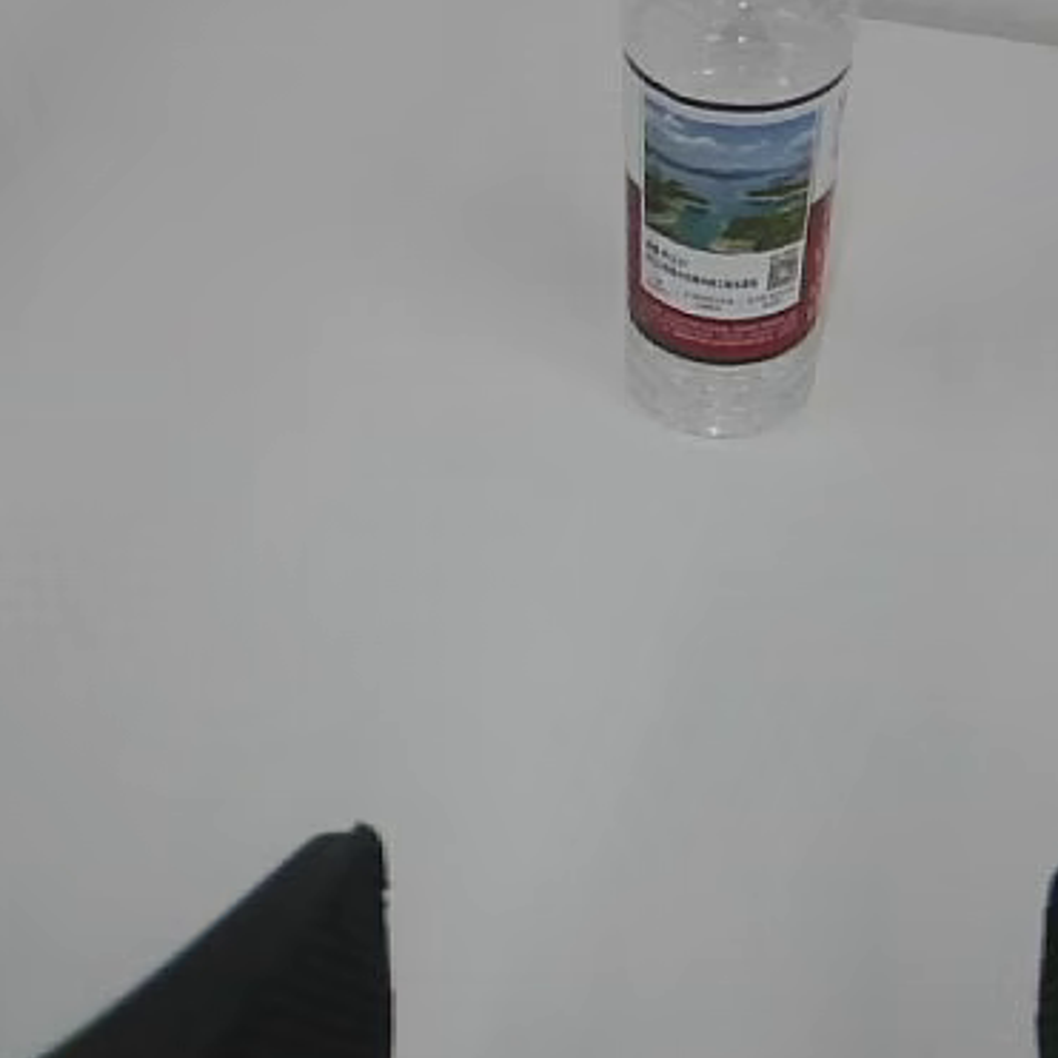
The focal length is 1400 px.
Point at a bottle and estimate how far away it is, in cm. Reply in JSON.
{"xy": [737, 35], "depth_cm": 35.9}
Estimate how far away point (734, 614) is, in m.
0.413
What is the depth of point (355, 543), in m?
0.422
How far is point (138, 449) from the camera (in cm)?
44.0
